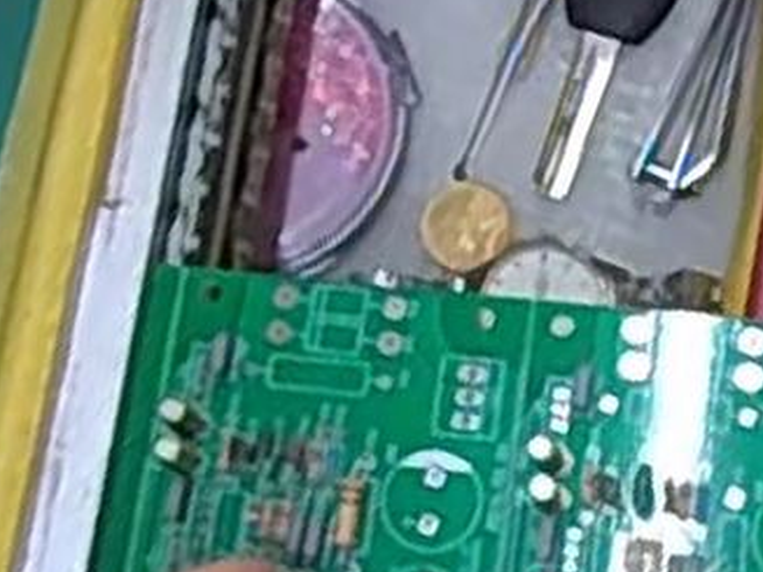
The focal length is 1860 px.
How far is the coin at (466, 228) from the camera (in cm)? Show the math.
Endpoints: (466, 178), (465, 278)
Actual size ≈ 2.1 cm
Size in the image = √((466 − 465)² + (278 − 178)²) = 100 px
Distance = focal length × actual size ÷ size in the image = 1860 × 2.1 ÷ 100 = 39.1 cm
